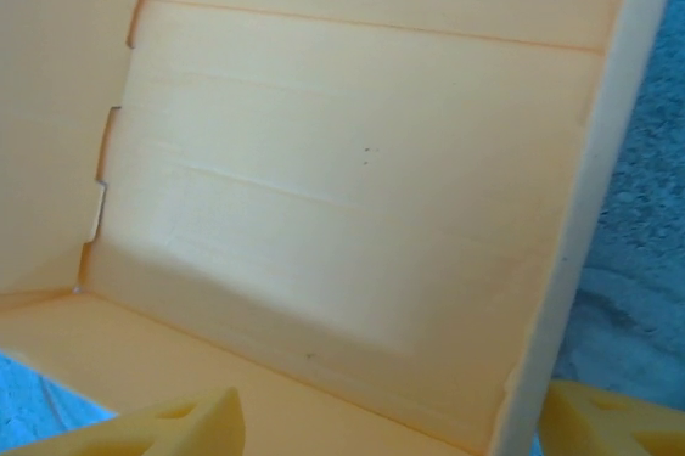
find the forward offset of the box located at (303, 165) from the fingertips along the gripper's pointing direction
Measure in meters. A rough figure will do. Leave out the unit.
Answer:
0.06
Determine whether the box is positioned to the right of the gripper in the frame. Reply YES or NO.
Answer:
NO
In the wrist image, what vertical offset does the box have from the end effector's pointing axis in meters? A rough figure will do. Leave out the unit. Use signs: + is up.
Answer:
0.03
